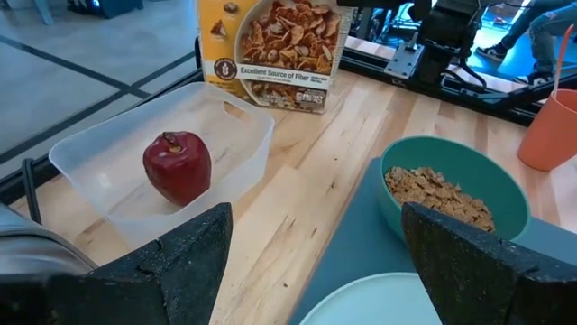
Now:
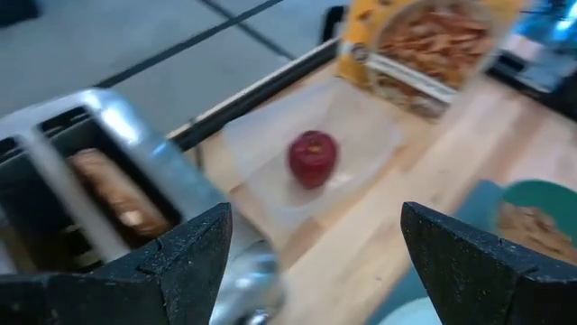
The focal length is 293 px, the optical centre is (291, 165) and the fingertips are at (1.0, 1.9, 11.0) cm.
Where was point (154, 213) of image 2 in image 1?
out of view
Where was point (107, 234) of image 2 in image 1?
out of view
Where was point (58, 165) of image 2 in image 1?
out of view
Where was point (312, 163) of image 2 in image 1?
[173, 165]
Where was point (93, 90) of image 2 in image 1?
out of view
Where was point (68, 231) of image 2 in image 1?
out of view
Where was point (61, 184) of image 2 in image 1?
out of view
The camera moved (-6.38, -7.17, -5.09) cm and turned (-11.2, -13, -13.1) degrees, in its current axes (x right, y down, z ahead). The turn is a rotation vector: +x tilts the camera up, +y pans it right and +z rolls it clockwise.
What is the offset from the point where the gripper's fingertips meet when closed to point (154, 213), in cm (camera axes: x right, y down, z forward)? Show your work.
Match in image 1: out of view, so can't triangulate
Estimated depth ~ 17.3 cm
Right of the camera = (x - centre x) * depth / focal length = (154 - 291) * 17.3 / 293 = -8.1 cm
Down from the camera = (y - centre y) * depth / focal length = (213 - 165) * 17.3 / 293 = 2.8 cm
From the fingertips = (right, down, depth) - fingertips = (-8.1, 2.8, 17.3) - (1.0, 1.9, 11.0) = (-9.1, 0.9, 6.3) cm
Between the fingers? no
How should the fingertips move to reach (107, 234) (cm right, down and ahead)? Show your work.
Match in image 1: out of view, so can't triangulate
Estimated depth ~ 16.4 cm
Right of the camera = (x - centre x) * depth / focal length = (107 - 291) * 16.4 / 293 = -10.3 cm
Down from the camera = (y - centre y) * depth / focal length = (234 - 165) * 16.4 / 293 = 3.9 cm
From the fingertips = (right, down, depth) - fingertips = (-10.3, 3.9, 16.4) - (1.0, 1.9, 11.0) = (-11.3, 2.0, 5.4) cm
Between the fingers? no
